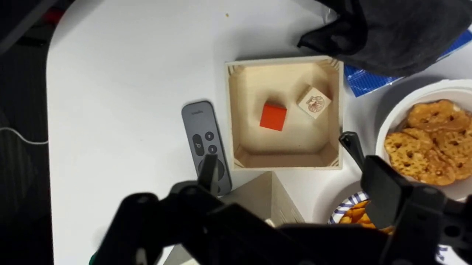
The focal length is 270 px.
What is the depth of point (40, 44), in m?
1.163
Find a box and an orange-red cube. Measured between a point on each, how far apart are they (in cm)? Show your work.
Box: pixel (273, 80), depth ≈ 36.4 cm
Orange-red cube: pixel (274, 112), depth ≈ 34.3 cm
Difference across the image ≈ 4.5 cm
Depth difference = 36.4 − 34.3 = 2.1 cm
Distance = √(difference across the image² + depth difference²) = √(4.5² + 2.1²) = 5.0 cm
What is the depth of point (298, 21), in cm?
34.8
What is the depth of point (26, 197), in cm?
132.6
